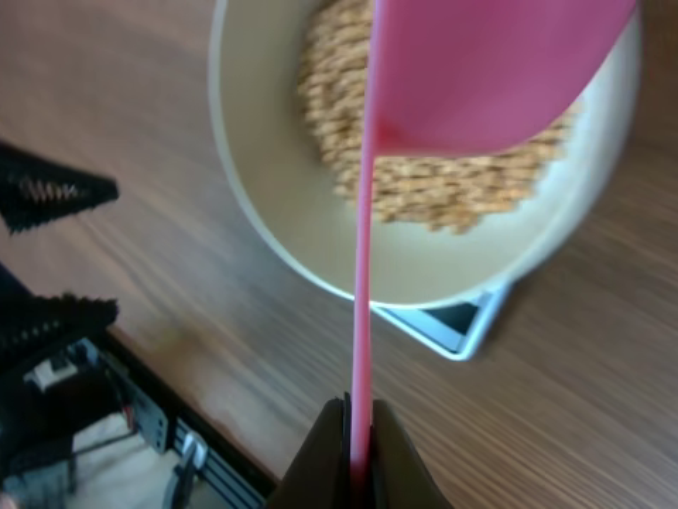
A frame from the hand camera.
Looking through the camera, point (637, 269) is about 9 inches away.
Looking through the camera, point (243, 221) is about 15 inches away.
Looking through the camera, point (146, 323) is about 20 inches away.
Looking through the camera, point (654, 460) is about 10 inches away.
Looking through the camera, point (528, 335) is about 10 inches away.
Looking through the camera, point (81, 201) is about 12 inches away.
